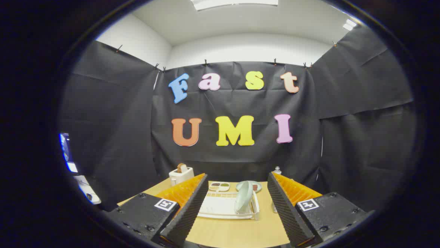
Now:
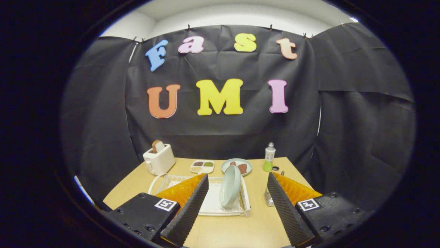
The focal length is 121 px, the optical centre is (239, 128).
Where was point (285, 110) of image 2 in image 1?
[290, 140]
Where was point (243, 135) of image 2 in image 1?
[255, 163]
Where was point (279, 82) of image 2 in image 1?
[284, 117]
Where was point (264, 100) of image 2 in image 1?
[271, 132]
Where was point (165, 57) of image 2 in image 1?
[187, 92]
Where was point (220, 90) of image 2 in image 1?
[235, 125]
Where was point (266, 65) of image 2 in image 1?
[272, 101]
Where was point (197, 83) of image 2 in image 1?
[216, 119]
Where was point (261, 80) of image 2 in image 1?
[269, 115]
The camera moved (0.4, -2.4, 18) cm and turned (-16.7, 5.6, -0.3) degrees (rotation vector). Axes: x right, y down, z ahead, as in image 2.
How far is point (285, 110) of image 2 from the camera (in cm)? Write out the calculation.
Match in image 1: (290, 140)
Lens distortion: small
With the camera's turn undone = (290, 140) rotated by (16.7, -5.6, 0.3) degrees = (277, 105)
Shift in x = 277 - 285 = -8 px, too small to triangulate
Depth by eye ~ 90.4 cm
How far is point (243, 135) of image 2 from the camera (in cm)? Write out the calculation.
Match in image 1: (255, 163)
Lens distortion: too large to triangulate
Depth by eye ~ 93.3 cm
